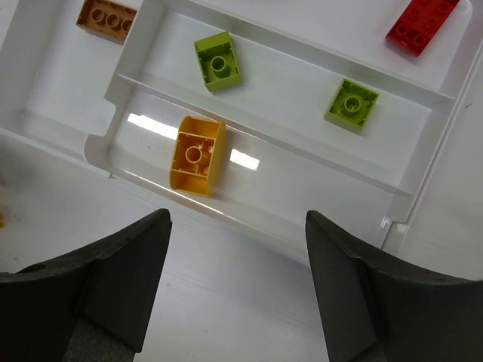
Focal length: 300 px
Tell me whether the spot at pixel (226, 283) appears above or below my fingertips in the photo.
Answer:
In the photo, the spot at pixel (226, 283) is below the fingertips.
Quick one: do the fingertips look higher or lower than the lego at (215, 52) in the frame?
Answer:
The fingertips are lower in the frame.
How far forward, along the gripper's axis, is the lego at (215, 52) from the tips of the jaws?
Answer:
I'd say 167 mm.
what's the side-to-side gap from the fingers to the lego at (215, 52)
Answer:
Should be 24 mm to the left.
